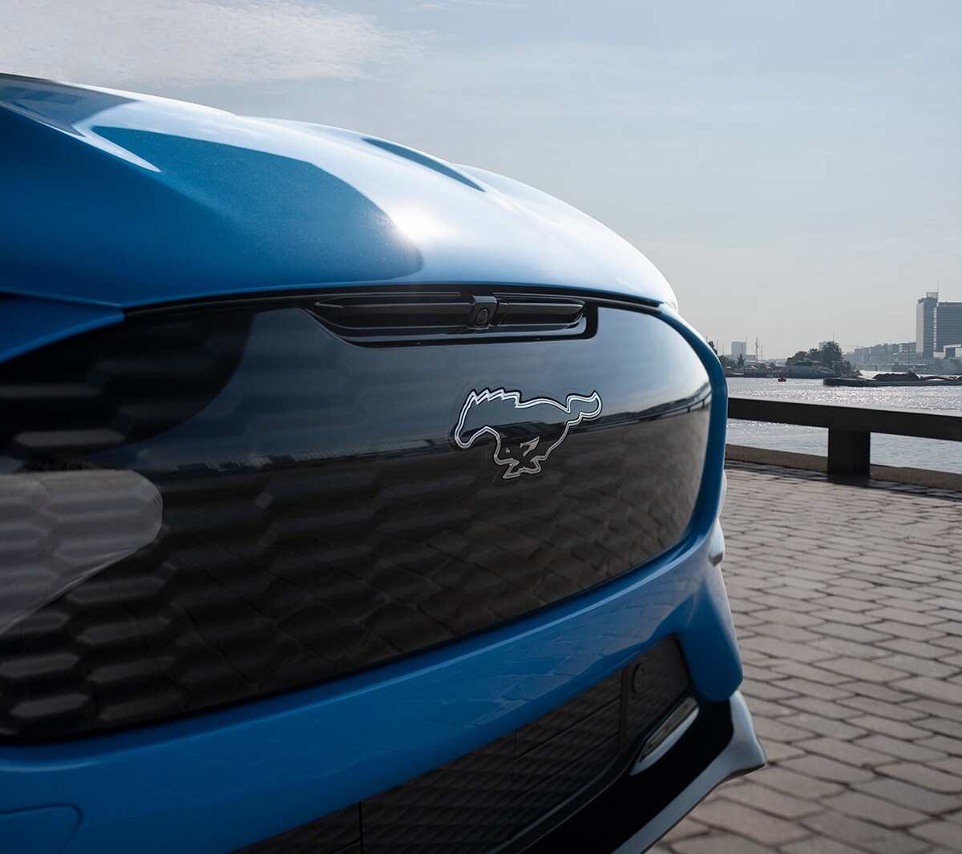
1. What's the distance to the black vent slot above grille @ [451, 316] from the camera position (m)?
1.79 m
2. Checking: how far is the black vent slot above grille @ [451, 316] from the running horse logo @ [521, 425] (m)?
0.16 m
